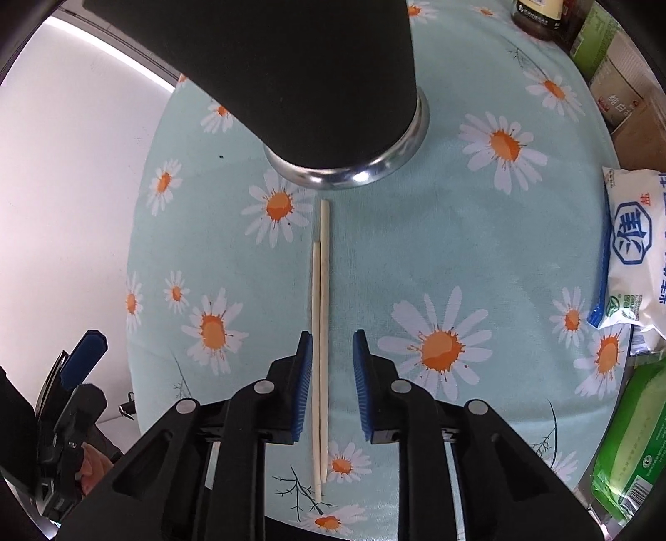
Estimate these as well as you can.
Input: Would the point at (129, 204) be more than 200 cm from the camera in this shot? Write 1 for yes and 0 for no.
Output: 0
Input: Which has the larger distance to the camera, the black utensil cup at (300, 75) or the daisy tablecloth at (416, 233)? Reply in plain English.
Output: Measured from the camera, the farther of the black utensil cup at (300, 75) and the daisy tablecloth at (416, 233) is the daisy tablecloth.
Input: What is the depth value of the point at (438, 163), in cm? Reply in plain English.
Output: The distance from the camera to the point at (438, 163) is 13.2 cm.
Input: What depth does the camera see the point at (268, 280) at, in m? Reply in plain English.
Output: Relative to the camera, the point at (268, 280) sits at a depth of 0.161 m.
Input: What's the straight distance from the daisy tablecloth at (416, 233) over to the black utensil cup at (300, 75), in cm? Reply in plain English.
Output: A string stretched from the daisy tablecloth at (416, 233) to the black utensil cup at (300, 75) would measure 10.0 cm.
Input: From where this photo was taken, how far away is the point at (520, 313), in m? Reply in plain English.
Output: In camera coordinates, the point at (520, 313) has a depth of 0.114 m.
